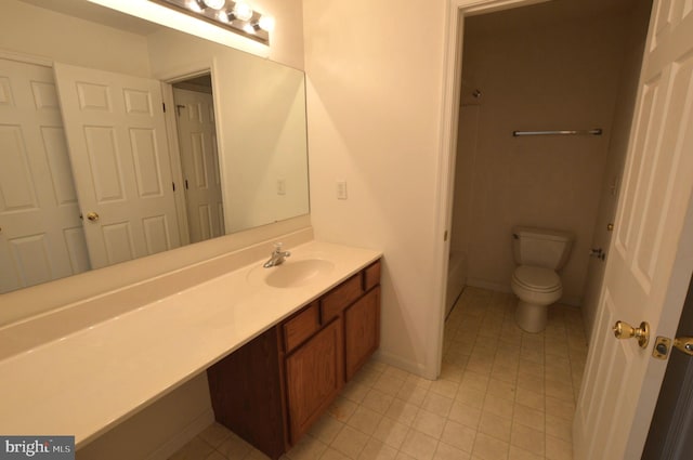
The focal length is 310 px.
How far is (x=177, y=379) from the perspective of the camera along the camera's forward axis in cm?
84

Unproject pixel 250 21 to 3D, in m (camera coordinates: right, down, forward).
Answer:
(-0.46, -1.01, 1.51)

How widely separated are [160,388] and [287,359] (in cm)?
52

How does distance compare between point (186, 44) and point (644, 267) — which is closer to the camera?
point (644, 267)

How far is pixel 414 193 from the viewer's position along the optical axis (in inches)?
67.2

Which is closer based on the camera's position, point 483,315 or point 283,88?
point 283,88

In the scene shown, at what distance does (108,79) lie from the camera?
1.13m

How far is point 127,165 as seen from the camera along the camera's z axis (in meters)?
1.20

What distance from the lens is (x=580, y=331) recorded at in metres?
2.41

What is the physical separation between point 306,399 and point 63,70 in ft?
5.01

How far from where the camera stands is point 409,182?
1707 mm

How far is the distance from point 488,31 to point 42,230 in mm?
3189

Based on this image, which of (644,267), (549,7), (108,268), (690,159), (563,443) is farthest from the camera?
(549,7)

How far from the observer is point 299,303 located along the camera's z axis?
4.06ft

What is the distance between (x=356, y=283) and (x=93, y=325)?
3.62ft

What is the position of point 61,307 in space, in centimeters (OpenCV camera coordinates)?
(-95, 26, 104)

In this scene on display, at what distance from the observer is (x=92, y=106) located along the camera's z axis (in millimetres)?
1089

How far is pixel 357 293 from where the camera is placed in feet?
5.56

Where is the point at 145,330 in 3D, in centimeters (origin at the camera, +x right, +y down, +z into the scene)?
(-69, 35, 108)

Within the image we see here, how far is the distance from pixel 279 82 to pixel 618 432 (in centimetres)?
202

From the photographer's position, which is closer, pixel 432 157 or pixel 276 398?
pixel 276 398

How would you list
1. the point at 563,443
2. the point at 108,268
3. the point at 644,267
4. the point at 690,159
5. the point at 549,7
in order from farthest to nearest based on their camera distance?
the point at 549,7, the point at 563,443, the point at 108,268, the point at 644,267, the point at 690,159
